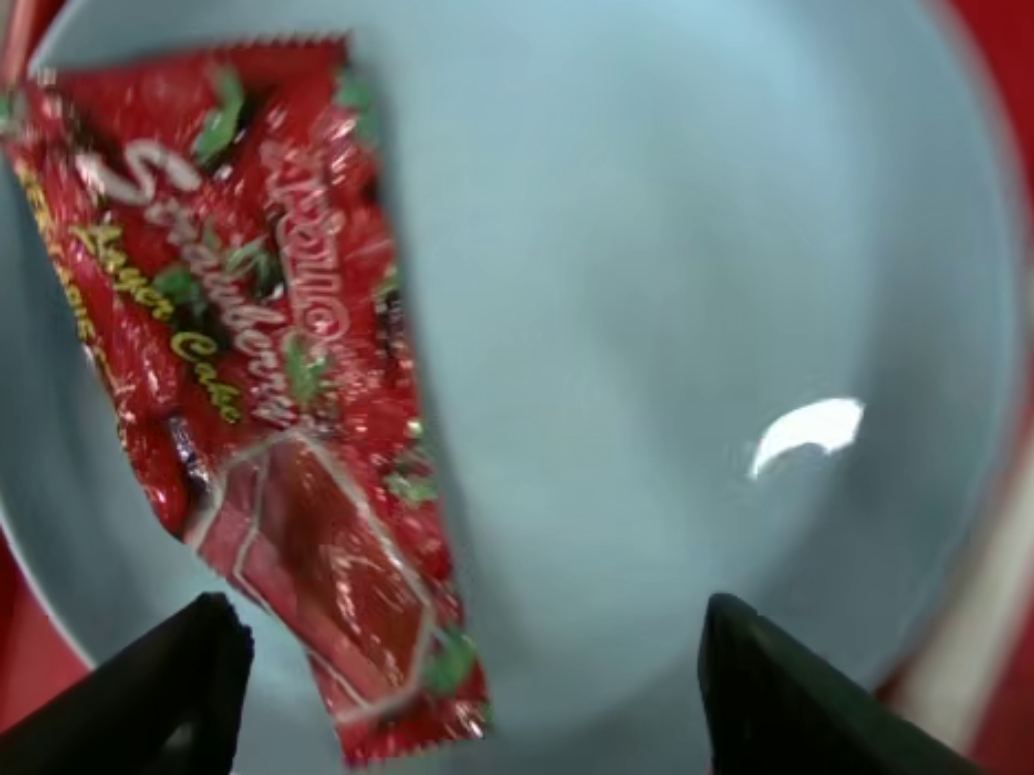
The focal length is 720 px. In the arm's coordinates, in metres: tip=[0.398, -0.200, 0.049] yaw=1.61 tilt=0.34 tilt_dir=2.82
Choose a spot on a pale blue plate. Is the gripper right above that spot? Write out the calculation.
Pale blue plate: pixel (696, 266)
Where the gripper would land: (444, 528)
Error right in the image ≈ 0.050 m
Error up in the image ≈ 0.049 m
Image right, in the arm's axes = (cos(yaw), sin(yaw)) = (cos(1.61), sin(1.61)) = (-0.039, 0.999)
Image up, in the arm's axes = (-sin(yaw), cos(yaw)) = (-0.999, -0.039)
Move = error right × image right + error up × image up = 0.050 × (-0.039, 0.999) + 0.049 × (-0.999, -0.039) = (-0.051, 0.048) m
Goal = tip + move = (0.398, -0.200) + (-0.051, 0.048) = (0.347, -0.152) m
Length of the move = √((-0.051)² + 0.048²) = 0.070 m
Lined up (within 0.02 m)? 0.070 ≥ 0.02, so no
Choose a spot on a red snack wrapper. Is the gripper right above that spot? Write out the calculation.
Red snack wrapper: pixel (244, 399)
Where the gripper would land: (444, 528)
Error right in the image ≈ -0.035 m
Error up in the image ≈ 0.025 m
Image right, in the arm's axes = (cos(yaw), sin(yaw)) = (cos(1.61), sin(1.61)) = (-0.039, 0.999)
Image up, in the arm's axes = (-sin(yaw), cos(yaw)) = (-0.999, -0.039)
Move = error right × image right + error up × image up = -0.035 × (-0.039, 0.999) + 0.025 × (-0.999, -0.039) = (-0.024, -0.036) m
Goal = tip + move = (0.398, -0.200) + (-0.024, -0.036) = (0.374, -0.236) m
Length of the move = √((-0.024)² + (-0.036)²) = 0.043 m
Lined up (within 0.02 m)? 0.043 ≥ 0.02, so no
